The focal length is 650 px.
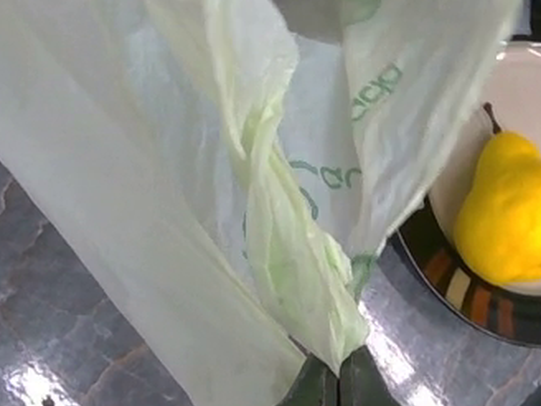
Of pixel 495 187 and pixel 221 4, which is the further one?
pixel 495 187

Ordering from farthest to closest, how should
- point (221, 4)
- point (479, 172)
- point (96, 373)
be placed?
point (479, 172)
point (96, 373)
point (221, 4)

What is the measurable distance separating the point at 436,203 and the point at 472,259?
0.040 metres

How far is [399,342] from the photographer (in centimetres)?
37.1

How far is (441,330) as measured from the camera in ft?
1.242

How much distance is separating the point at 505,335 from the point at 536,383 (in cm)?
6.0

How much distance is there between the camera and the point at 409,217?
1.180ft

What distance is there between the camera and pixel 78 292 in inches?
13.21

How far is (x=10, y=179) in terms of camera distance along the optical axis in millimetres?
337

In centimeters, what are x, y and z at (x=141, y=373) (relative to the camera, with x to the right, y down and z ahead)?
(-6.7, 8.9, 33.7)

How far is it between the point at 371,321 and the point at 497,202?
0.099 m

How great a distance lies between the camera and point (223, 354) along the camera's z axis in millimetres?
174

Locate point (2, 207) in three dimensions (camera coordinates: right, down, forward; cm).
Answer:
(-13.0, 0.3, 33.4)

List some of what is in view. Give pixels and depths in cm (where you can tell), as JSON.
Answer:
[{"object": "fruit", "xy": [520, 215], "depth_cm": 32.6}, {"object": "plastic bag", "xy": [190, 157]}]

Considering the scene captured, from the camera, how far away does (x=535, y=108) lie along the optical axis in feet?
1.313

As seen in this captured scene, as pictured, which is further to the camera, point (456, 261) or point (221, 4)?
point (456, 261)

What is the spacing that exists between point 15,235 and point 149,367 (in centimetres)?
9.3

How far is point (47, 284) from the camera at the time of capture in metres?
0.333
